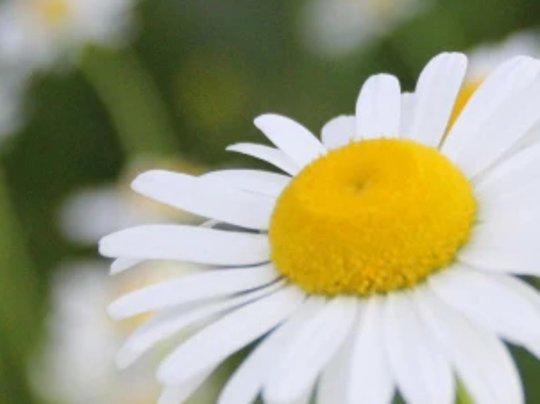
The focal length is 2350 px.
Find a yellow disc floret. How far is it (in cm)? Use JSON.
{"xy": [371, 218], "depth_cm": 17.5}
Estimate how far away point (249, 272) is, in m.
0.18
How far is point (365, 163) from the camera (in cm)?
18.0
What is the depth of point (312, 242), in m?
0.18
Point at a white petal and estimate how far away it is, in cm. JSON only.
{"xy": [192, 290], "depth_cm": 18.0}
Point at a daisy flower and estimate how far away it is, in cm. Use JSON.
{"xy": [390, 258], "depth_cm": 17.7}
